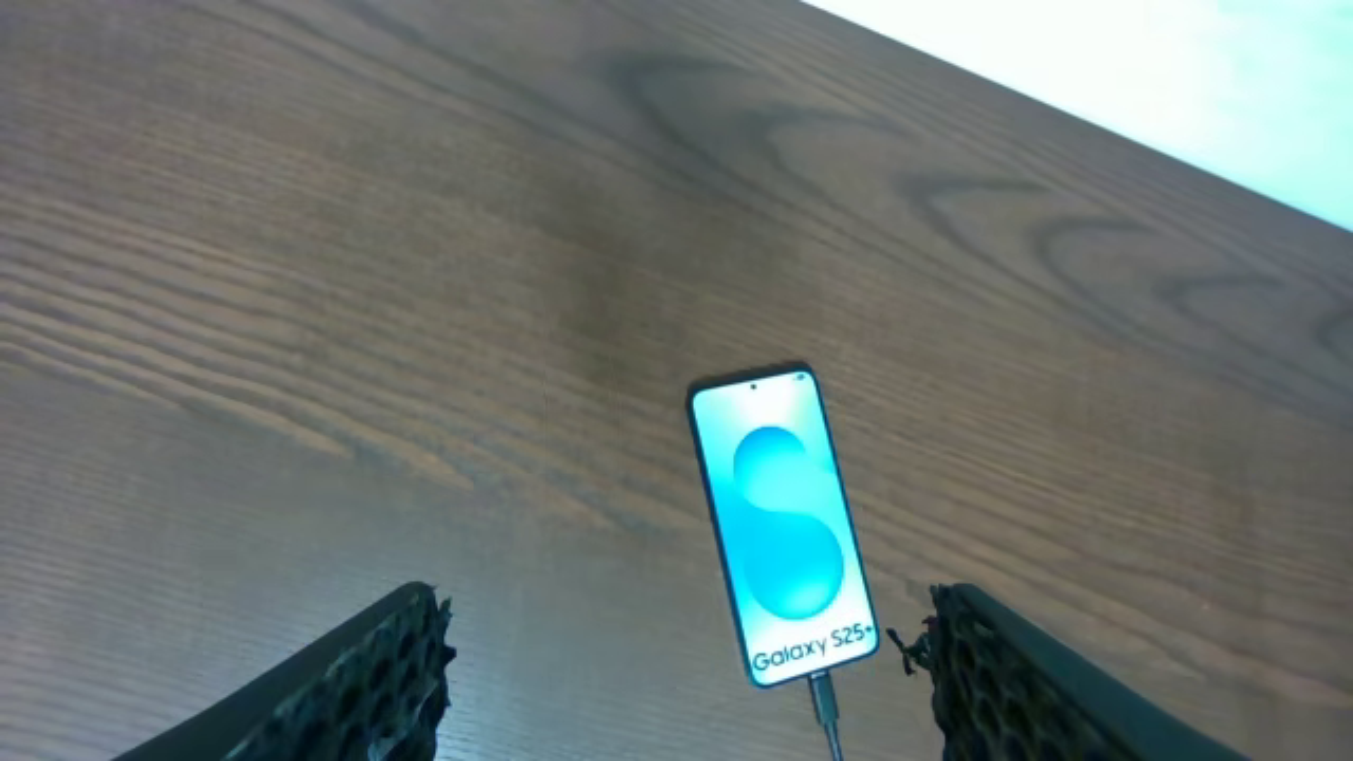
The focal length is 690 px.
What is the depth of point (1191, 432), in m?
0.45
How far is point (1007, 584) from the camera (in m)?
0.40
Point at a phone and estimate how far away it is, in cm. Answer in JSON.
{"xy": [791, 559], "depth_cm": 36.1}
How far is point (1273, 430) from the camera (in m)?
0.46
